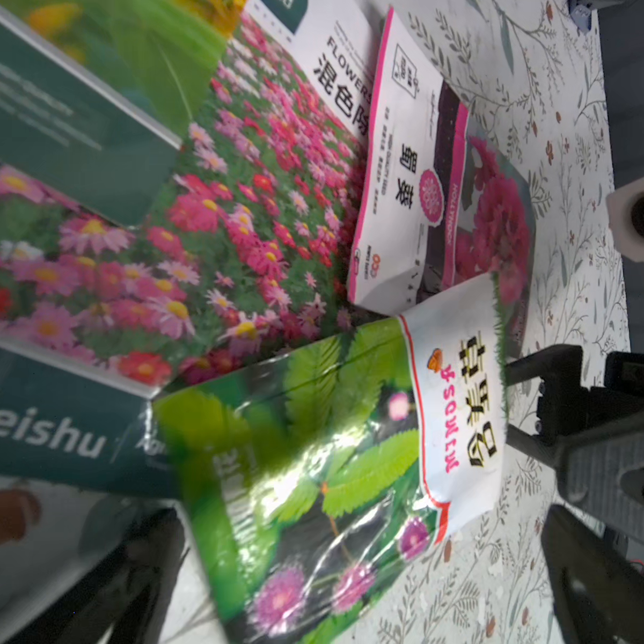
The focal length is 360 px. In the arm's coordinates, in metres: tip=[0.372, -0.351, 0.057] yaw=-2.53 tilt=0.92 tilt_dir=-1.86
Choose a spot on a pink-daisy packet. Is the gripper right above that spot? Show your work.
Pink-daisy packet: pixel (185, 235)
Going straight down, the gripper lands at: (304, 501)
Offset right in the picture ≈ -0.032 m
Offset up in the picture ≈ 0.073 m
Picture right, in the arm's axes = (cos(yaw), sin(yaw)) = (cos(-2.53), sin(-2.53)) = (-0.819, -0.574)
Picture up, in the arm's axes = (-sin(yaw), cos(yaw)) = (0.574, -0.819)
Move = offset right × picture right + offset up × picture up = -0.032 × (-0.819, -0.574) + 0.073 × (0.574, -0.819) = (0.068, -0.041) m
New position = tip + move = (0.372, -0.351) + (0.068, -0.041) = (0.440, -0.392) m
Length of the move = √(0.068² + (-0.041)²) = 0.079 m
Lined up (within 0.02 m)? 0.079 ≥ 0.02, so no
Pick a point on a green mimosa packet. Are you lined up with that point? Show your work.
Green mimosa packet: pixel (331, 474)
Going straight down, the gripper lands at: (304, 501)
Offset right in the picture ≈ 0.009 m
Offset up in the picture ≈ 0.006 m
Picture right, in the arm's axes = (cos(yaw), sin(yaw)) = (cos(-2.53), sin(-2.53)) = (-0.819, -0.574)
Picture up, in the arm's axes = (-sin(yaw), cos(yaw)) = (0.574, -0.819)
Move = offset right × picture right + offset up × picture up = 0.009 × (-0.819, -0.574) + 0.006 × (0.574, -0.819) = (-0.004, -0.010) m
New position = tip + move = (0.372, -0.351) + (-0.004, -0.010) = (0.368, -0.361) m
Length of the move = √((-0.004)² + (-0.010)²) = 0.011 m
Lined up (within 0.02 m)? 0.011 < 0.02, so yes
